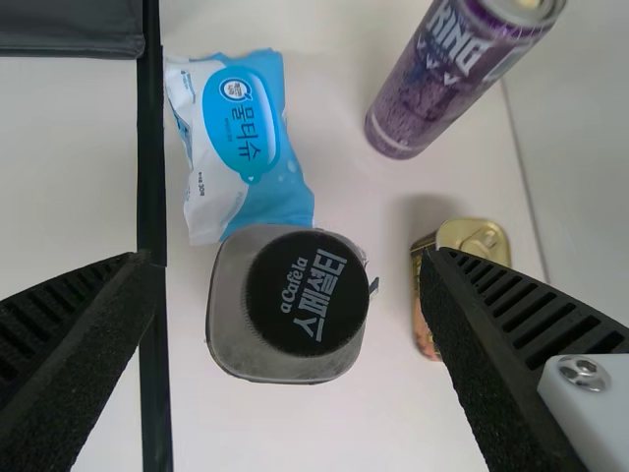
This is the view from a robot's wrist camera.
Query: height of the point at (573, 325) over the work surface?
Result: Its height is 0.216 meters.
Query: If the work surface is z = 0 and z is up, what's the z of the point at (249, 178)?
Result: Its height is 0.054 meters.
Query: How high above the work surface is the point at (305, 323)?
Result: Its height is 0.168 meters.
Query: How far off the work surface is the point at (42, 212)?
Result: Its height is 0.000 meters.
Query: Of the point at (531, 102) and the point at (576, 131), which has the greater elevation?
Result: It's the point at (576, 131).
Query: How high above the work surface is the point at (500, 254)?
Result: Its height is 0.046 meters.
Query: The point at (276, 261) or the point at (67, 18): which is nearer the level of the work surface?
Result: The point at (67, 18) is lower.
